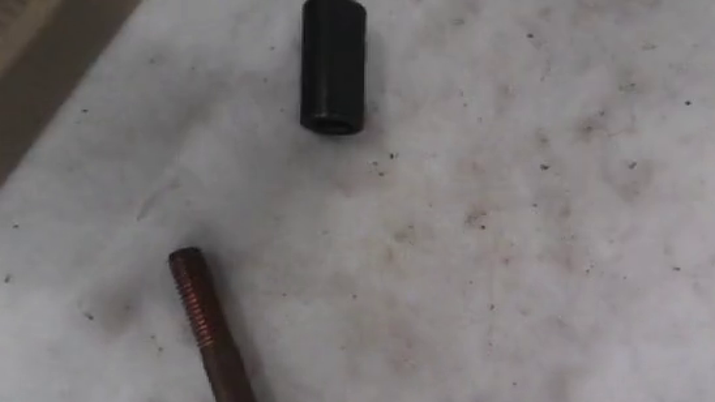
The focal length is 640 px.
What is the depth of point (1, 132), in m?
0.15
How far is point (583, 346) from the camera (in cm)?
20.2
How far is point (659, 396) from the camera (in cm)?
20.6
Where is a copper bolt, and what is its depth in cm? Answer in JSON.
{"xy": [218, 364], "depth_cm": 17.0}
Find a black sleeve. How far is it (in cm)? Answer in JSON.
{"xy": [332, 65], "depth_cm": 17.3}
